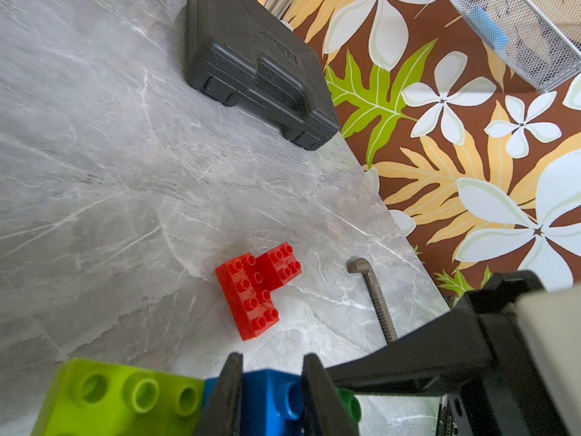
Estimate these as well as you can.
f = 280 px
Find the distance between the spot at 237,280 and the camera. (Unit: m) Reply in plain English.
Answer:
I'd say 0.240 m.
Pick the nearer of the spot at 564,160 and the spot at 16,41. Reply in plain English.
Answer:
the spot at 16,41
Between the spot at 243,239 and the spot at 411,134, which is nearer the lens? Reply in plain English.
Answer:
The spot at 243,239 is the nearer one.
